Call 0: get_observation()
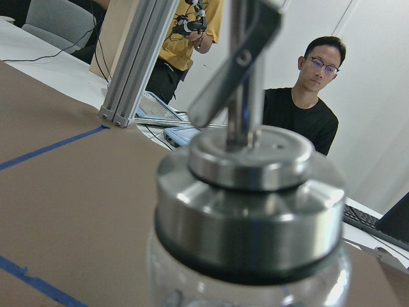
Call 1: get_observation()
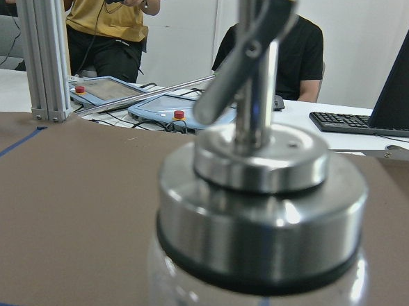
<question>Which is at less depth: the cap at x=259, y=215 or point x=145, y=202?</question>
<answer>Of the cap at x=259, y=215 and point x=145, y=202, the shallower in depth is the cap at x=259, y=215.</answer>
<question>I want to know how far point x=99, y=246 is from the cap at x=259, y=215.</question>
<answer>The real-world distance between point x=99, y=246 and the cap at x=259, y=215 is approximately 230 mm.</answer>
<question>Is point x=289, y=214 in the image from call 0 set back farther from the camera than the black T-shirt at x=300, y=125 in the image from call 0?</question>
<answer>No</answer>
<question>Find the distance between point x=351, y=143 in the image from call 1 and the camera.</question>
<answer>Point x=351, y=143 in the image from call 1 lies at roughly 891 mm from the camera.</answer>
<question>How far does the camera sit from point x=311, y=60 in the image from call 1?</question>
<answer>Along the camera's viewing axis, point x=311, y=60 in the image from call 1 is 1383 mm out.</answer>
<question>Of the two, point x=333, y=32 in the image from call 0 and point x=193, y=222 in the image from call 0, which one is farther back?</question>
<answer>Out of point x=333, y=32 in the image from call 0 and point x=193, y=222 in the image from call 0, the one further from the camera is point x=333, y=32 in the image from call 0.</answer>
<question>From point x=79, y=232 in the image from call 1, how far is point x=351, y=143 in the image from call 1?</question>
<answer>From point x=79, y=232 in the image from call 1 to point x=351, y=143 in the image from call 1 it is 774 mm.</answer>
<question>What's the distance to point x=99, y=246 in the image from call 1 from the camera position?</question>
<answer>The distance between the lens and point x=99, y=246 in the image from call 1 is 337 mm.</answer>
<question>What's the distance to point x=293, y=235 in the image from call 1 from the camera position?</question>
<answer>Point x=293, y=235 in the image from call 1 lies at roughly 165 mm from the camera.</answer>
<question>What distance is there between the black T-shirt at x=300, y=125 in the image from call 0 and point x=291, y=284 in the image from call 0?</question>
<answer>The direct distance between the black T-shirt at x=300, y=125 in the image from call 0 and point x=291, y=284 in the image from call 0 works out to 1334 mm.</answer>
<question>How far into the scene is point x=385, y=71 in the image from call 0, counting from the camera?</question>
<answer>Seen from the camera, point x=385, y=71 in the image from call 0 lies at a depth of 2159 mm.</answer>
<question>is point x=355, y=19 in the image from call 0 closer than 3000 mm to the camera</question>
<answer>Yes</answer>
